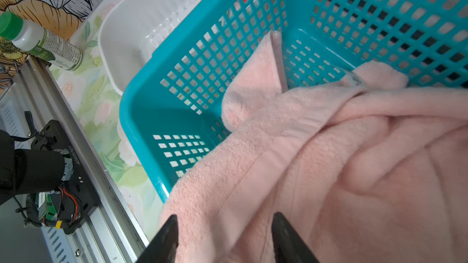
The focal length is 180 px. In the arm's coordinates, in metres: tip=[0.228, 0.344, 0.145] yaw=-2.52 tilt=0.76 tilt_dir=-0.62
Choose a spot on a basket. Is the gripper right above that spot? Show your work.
Basket: pixel (394, 9)
Where the gripper would land: (258, 191)
Error right in the image ~ 0.130 m
Error up in the image ~ 0.149 m
Image right, in the arm's axes = (cos(yaw), sin(yaw)) = (cos(-2.52), sin(-2.52)) = (-0.813, -0.582)
Image up, in the arm's axes = (-sin(yaw), cos(yaw)) = (0.582, -0.813)
Move = error right * image right + error up * image up = 0.130 * (-0.813, -0.582) + 0.149 * (0.582, -0.813) = (-0.019, -0.197) m
Target = tip + move = (0.228, 0.344) + (-0.019, -0.197) = (0.209, 0.147) m
Length of the move = sqrt((-0.019)**2 + (-0.197)**2) = 0.198 m
Lined up (within 0.02 m)? 0.198 >= 0.02, so no
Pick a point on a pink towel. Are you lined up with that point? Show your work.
Pink towel: pixel (362, 159)
Where the gripper would land: (258, 191)
Error right in the image ~ 0.089 m
Error up in the image ~ 0.032 m
Image right, in the arm's axes = (cos(yaw), sin(yaw)) = (cos(-2.52), sin(-2.52)) = (-0.813, -0.582)
Image up, in the arm's axes = (-sin(yaw), cos(yaw)) = (0.582, -0.813)
Move = error right * image right + error up * image up = 0.089 * (-0.813, -0.582) + 0.032 * (0.582, -0.813) = (-0.054, -0.078) m
Target = tip + move = (0.228, 0.344) + (-0.054, -0.078) = (0.174, 0.266) m
Length of the move = sqrt((-0.054)**2 + (-0.078)**2) = 0.095 m
Lined up (within 0.02 m)? 0.095 >= 0.02, so no
